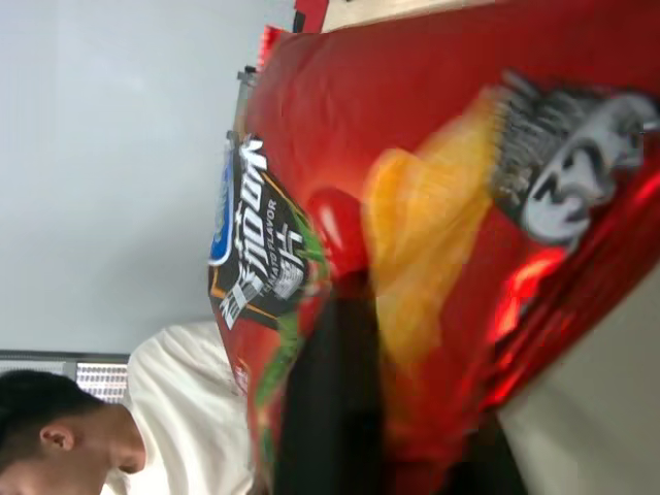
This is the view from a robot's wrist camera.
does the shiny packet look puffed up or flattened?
it looks puffed up.
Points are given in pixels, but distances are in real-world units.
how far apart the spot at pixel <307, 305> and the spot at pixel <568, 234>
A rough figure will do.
0.06 m
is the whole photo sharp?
no, a lot of it is blurry, especially the parts closest to the camera.
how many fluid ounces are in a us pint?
there are 16 us fluid ounces in a us pint.
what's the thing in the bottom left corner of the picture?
it's a person with dark hair wearing a white top.
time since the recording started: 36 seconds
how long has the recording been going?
it's been going for 36 seconds.
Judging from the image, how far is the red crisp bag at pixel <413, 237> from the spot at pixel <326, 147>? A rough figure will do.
0.03 m
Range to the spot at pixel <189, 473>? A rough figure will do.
0.74 m
